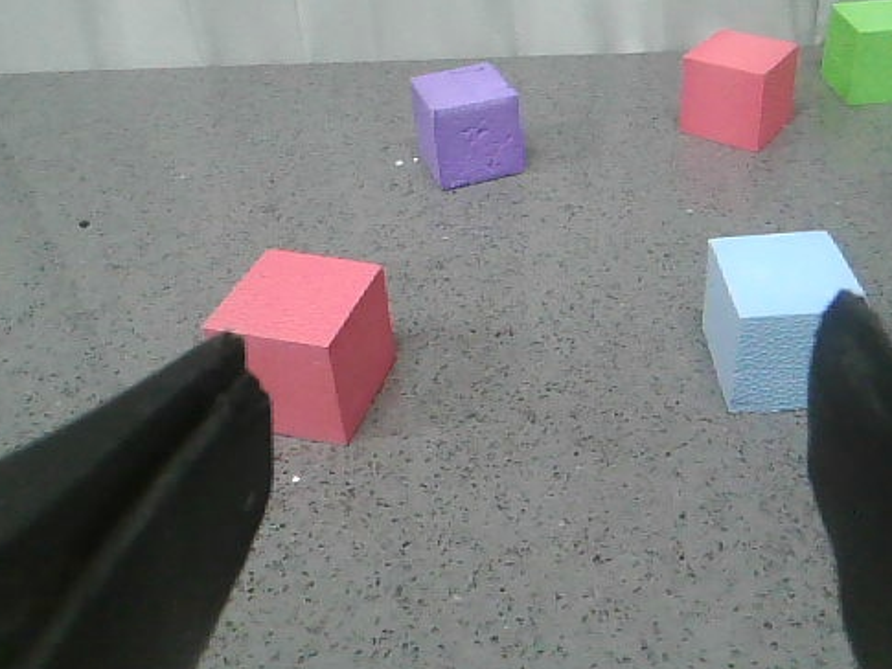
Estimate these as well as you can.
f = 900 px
width (the block near <311, 318>) (centimeters): 9.6
